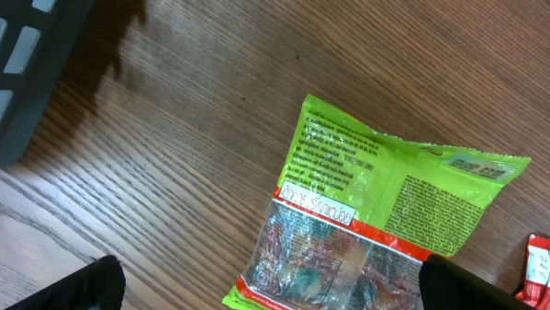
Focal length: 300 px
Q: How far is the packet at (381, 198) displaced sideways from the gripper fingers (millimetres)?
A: right: 68 millimetres
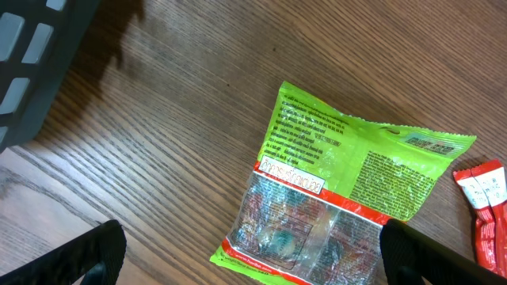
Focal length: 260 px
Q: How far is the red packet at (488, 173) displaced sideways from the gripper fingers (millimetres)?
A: right: 187 millimetres
